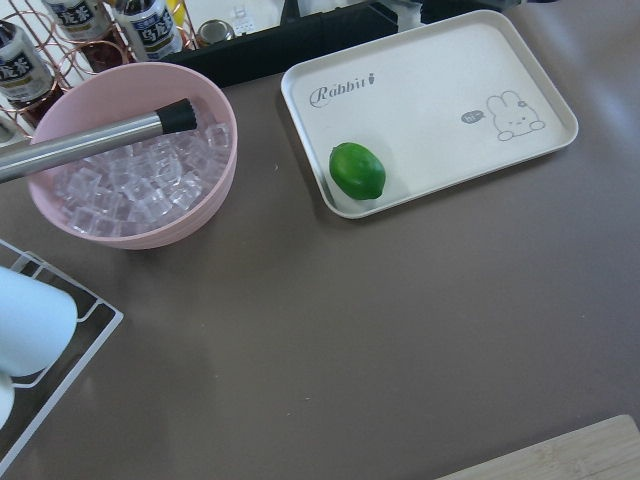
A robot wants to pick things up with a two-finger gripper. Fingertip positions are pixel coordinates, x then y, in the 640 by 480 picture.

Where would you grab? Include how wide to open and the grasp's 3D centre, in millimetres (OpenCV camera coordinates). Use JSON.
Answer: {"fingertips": [[323, 161], [392, 190]], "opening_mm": 84, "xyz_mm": [40, -74, 509]}

